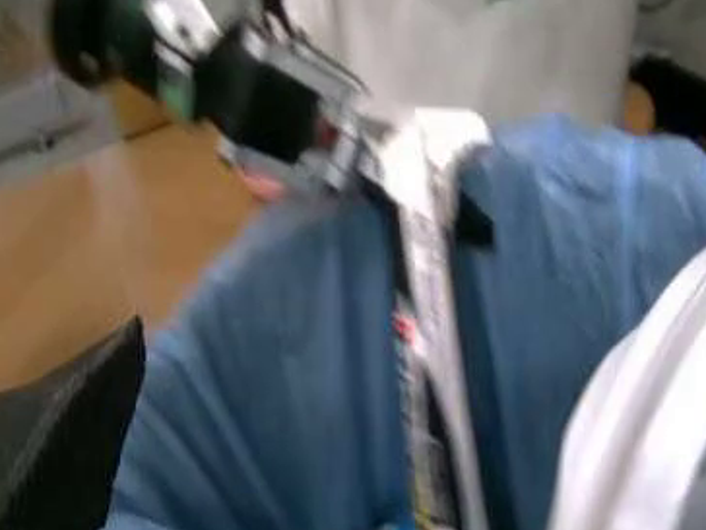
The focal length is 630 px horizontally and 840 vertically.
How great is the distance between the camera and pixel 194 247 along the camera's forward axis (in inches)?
39.07

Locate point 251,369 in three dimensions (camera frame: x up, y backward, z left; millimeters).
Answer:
(-34, -270, 44)

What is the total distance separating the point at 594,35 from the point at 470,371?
496 mm

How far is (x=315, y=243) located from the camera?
0.906 ft

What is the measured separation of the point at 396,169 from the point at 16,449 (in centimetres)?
18.8

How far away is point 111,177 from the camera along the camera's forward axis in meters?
1.201

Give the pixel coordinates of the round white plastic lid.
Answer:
(683, 507)

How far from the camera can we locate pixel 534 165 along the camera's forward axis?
0.264 meters

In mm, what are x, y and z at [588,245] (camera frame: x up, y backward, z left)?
(5, -254, -95)

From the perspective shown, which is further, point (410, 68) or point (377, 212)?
point (410, 68)

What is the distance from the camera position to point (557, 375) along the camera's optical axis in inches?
10.55

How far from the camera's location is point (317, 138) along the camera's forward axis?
0.264 metres

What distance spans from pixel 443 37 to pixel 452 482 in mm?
500

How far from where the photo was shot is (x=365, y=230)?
28.0cm

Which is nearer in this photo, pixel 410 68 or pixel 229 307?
pixel 229 307

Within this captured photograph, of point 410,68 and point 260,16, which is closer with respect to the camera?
point 260,16

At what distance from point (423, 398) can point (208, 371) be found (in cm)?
9.0

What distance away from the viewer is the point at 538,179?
262 mm
